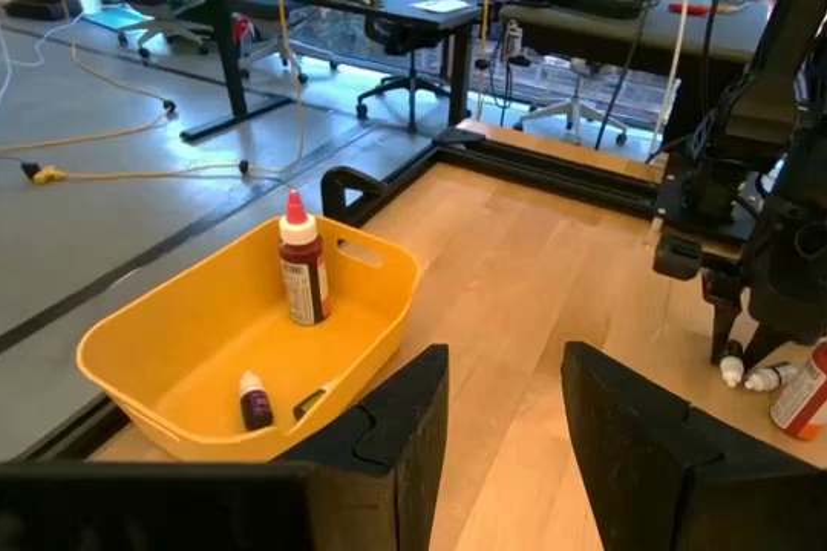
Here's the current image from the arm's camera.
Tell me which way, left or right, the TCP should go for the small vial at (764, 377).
right
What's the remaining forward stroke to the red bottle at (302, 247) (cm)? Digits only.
27.9
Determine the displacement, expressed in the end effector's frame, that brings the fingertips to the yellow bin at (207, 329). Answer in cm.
left by 20.9, then down by 11.0, then forward by 24.6
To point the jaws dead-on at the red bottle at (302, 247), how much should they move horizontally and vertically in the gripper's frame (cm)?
left by 13.9, then down by 5.4
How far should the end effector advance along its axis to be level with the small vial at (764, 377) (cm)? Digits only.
26.3
